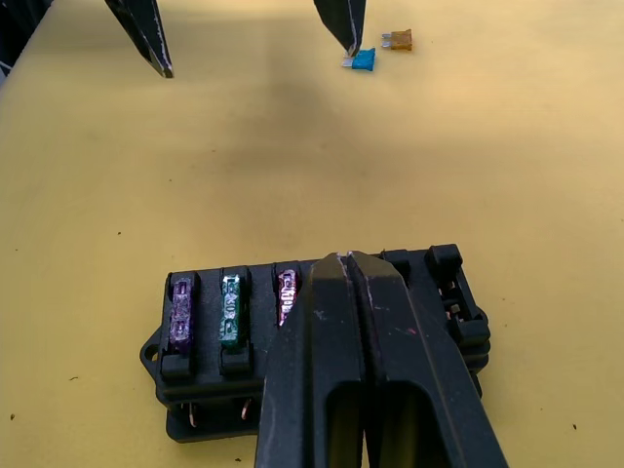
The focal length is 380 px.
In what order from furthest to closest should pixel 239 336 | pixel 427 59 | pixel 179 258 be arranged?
pixel 427 59 → pixel 179 258 → pixel 239 336

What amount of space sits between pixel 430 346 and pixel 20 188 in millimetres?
193

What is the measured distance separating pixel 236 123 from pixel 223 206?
5.3cm

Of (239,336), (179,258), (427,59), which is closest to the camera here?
(239,336)

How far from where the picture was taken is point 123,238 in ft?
0.51

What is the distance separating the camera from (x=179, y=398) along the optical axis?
0.10 m

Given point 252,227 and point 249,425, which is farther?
point 252,227

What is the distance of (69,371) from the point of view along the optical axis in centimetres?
12.6

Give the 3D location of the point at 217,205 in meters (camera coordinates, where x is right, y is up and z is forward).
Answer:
(-0.041, 0.011, 0.165)

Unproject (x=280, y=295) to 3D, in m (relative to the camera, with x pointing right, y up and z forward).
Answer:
(-0.010, -0.020, 0.116)

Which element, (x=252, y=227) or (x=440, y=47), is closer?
(x=252, y=227)

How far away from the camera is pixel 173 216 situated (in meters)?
0.16

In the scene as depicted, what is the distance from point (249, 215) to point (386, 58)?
136 millimetres

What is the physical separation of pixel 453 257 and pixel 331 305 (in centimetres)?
6.6

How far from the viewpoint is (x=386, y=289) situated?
7.1 centimetres

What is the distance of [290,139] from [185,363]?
0.390ft

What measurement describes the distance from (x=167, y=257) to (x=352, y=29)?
113 mm

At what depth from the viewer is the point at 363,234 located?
15.6 centimetres

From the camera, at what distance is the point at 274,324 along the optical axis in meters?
0.11

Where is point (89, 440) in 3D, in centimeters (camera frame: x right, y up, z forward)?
(-6.9, -6.4, 11.6)

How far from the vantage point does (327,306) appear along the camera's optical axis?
0.224 ft

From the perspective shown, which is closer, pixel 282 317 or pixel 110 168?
pixel 282 317

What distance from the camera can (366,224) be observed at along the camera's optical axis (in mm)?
159
